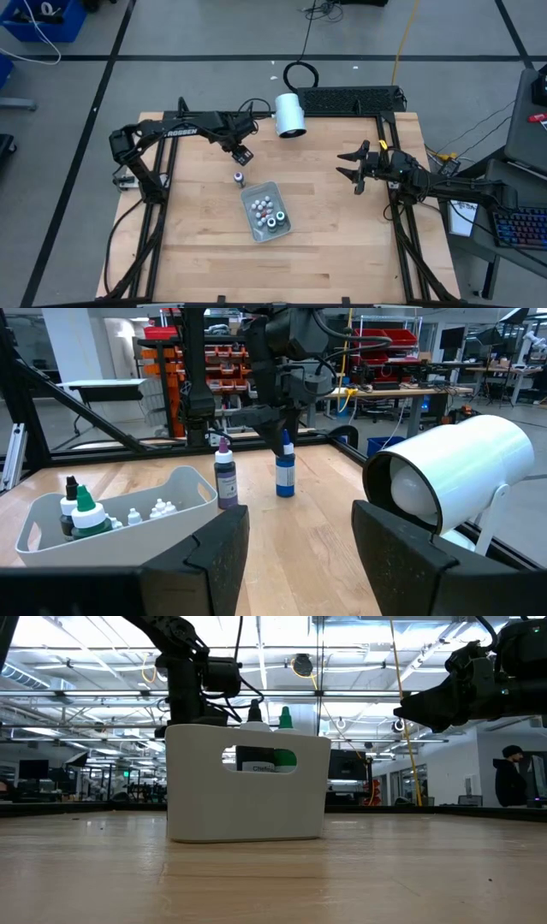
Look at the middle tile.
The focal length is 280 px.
How far do the fingertips need to slide left or right to match up with the green-capped bottle at column 87, row 516, in m? 0.194m to the left
Looking at the image, how far left or right of the fingertips is the black-capped bottle at column 70, row 500, in m? 0.221m to the left
How far from the camera would you say the black-capped bottle at column 70, row 500 is, in m? 0.280m
In its own camera frame, must the tool tip rise or drop to point straight at the green-capped bottle at column 87, row 516? down
find the forward offset of the green-capped bottle at column 87, row 516 from the fingertips along the approach axis
(in m) 0.136m
